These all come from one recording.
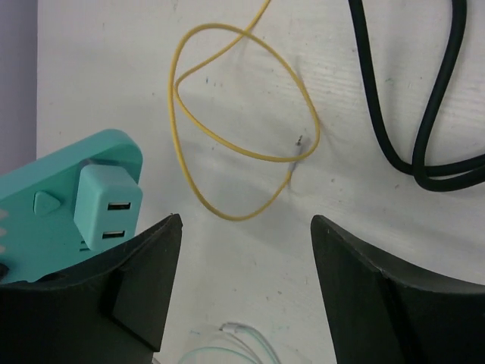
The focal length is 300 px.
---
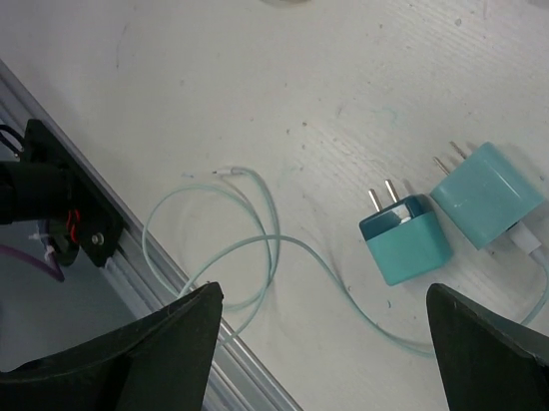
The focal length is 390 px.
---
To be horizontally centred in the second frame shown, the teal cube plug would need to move left.
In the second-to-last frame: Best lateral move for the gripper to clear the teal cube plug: right.
